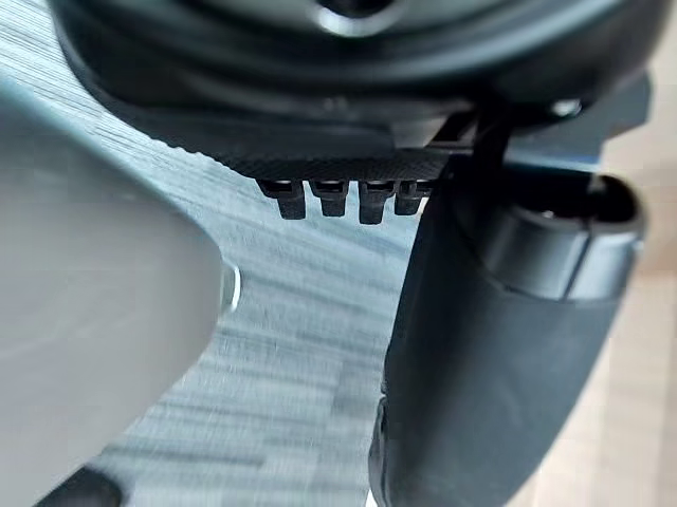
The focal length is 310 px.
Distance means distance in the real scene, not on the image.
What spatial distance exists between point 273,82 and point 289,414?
0.58m

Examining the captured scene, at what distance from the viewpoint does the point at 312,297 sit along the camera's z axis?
0.57 m

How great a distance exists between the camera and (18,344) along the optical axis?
3.64 inches

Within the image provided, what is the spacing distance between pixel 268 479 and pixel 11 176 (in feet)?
1.89

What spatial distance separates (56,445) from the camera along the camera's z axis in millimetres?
110

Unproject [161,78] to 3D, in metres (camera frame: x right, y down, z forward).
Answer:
(-0.026, -0.026, 0.043)

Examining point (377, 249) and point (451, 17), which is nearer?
point (451, 17)

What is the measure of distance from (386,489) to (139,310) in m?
0.11

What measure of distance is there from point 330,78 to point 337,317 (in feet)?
1.84

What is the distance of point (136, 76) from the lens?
0.142ft

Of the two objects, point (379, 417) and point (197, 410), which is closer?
point (379, 417)

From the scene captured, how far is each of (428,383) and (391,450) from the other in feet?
0.07

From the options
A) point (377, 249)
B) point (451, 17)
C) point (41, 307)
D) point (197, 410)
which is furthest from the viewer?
point (377, 249)

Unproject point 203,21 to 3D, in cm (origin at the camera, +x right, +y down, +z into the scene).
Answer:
(-1.7, -2.9, 3.7)

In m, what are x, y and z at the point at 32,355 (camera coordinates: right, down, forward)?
(-0.099, 0.027, 0.096)

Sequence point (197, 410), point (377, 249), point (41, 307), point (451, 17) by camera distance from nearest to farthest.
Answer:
point (451, 17)
point (41, 307)
point (197, 410)
point (377, 249)

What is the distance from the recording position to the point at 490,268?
1.67 inches

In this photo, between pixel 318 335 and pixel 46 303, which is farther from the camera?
pixel 318 335

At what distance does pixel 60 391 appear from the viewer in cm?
10.6

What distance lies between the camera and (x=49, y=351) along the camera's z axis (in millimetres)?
100

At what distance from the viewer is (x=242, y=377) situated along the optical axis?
1.686 feet

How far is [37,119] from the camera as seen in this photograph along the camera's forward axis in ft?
0.32

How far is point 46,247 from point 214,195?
44.9cm
